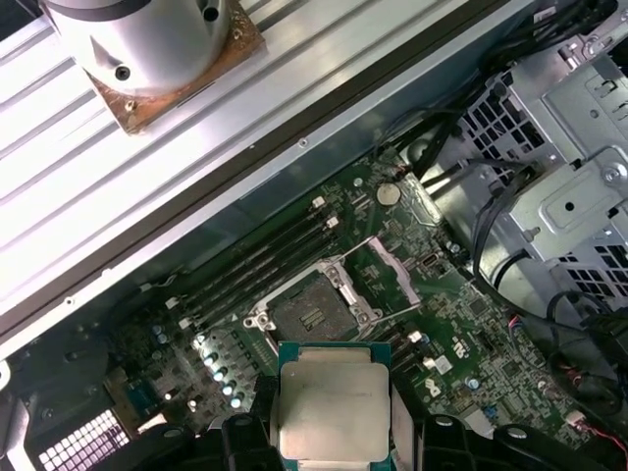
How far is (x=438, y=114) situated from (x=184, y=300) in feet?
0.921

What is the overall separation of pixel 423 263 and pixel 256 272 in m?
0.140

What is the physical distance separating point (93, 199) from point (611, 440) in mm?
488

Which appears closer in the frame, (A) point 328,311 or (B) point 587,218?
(B) point 587,218

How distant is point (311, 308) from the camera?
33.0 cm

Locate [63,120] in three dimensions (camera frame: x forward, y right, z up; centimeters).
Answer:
(36.9, -23.8, 11.4)

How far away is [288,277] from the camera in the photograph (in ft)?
1.093

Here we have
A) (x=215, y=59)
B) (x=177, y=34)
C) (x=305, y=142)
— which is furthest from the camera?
(x=215, y=59)

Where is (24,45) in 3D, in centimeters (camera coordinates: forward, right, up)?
(37.5, -28.0, 18.9)

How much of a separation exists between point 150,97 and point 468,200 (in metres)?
0.306

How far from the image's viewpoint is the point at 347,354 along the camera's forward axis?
17.0 cm

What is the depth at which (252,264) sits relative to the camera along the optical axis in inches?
13.16

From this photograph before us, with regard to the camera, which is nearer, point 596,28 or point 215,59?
point 596,28

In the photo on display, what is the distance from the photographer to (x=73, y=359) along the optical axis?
0.248 metres

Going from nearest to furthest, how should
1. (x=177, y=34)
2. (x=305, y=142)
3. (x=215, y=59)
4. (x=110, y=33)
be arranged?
(x=305, y=142), (x=110, y=33), (x=177, y=34), (x=215, y=59)

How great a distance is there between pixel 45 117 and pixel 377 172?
1.046 ft

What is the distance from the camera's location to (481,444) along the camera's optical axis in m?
0.102

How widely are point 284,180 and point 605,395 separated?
316 millimetres

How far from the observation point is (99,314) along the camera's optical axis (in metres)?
0.272

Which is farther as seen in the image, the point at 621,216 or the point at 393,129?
the point at 393,129

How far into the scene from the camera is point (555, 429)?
32.3 cm

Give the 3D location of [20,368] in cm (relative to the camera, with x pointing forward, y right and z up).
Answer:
(20.7, -15.7, -6.9)

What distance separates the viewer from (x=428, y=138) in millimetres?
358
